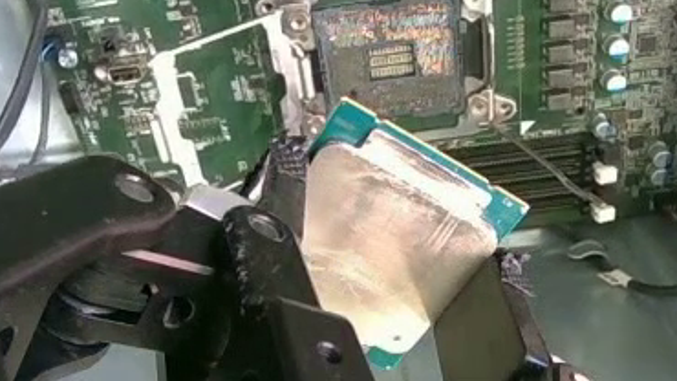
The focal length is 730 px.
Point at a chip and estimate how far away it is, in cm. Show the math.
Pixel: (390, 54)
Edge pixels: (320, 65), (459, 53)
Size in pixels = sqrt((459 - 320)^2 + (65 - 53)^2) = 140 px
True size ≈ 5.7 cm
Depth = focal length * true size / size in pixels = 730 * 5.7 / 140 = 29.7 cm
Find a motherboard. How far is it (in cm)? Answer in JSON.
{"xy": [610, 8], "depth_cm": 28.4}
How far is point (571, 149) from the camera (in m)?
0.321
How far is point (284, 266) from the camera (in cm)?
10.4
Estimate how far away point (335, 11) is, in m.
0.288
